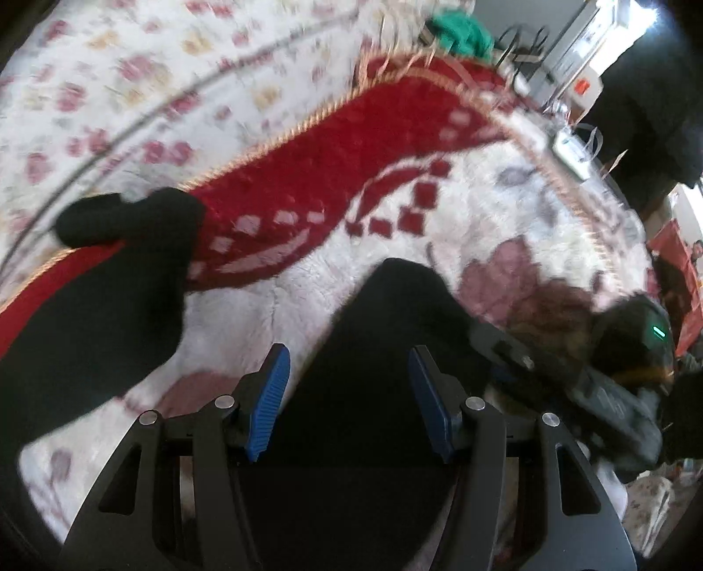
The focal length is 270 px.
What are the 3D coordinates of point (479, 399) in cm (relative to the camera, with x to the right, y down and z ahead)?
(4.4, 3.7, 7.7)

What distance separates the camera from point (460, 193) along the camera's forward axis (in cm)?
21.7

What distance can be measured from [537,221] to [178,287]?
28.8cm

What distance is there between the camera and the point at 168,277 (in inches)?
6.00

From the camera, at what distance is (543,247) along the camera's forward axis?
18.9 centimetres

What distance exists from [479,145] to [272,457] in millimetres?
289

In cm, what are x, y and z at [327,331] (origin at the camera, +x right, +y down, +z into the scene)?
(-1.3, 2.8, 17.1)

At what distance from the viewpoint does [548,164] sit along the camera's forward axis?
0.711ft

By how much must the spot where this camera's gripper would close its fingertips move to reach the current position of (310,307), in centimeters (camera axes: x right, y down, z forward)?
(-2.4, -2.1, 4.6)

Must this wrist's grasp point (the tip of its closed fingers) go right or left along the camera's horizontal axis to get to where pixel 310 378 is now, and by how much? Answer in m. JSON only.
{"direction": "left", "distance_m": 0.022}

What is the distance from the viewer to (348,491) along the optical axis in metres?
0.116

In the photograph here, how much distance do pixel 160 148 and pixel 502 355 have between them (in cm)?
29.5

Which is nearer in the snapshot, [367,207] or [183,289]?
[183,289]

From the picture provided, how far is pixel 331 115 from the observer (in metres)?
0.245

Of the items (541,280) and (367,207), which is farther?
(367,207)

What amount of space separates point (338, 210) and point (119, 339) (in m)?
0.209

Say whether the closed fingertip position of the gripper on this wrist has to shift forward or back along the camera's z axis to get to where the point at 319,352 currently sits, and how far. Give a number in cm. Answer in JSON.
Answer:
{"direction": "forward", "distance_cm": 3.0}

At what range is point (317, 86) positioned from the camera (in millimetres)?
229

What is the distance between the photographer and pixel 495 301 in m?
0.215

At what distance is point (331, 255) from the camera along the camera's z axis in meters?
0.208

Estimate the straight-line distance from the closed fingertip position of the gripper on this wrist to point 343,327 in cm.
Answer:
4.4

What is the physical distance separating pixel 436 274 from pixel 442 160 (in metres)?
0.108

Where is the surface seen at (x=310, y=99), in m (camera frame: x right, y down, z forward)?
(-0.040, -0.200, 0.236)

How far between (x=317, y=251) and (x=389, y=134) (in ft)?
0.464

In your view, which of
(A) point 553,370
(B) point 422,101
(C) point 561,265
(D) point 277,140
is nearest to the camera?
(A) point 553,370

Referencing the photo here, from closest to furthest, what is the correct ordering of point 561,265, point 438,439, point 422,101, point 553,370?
point 438,439 < point 553,370 < point 561,265 < point 422,101
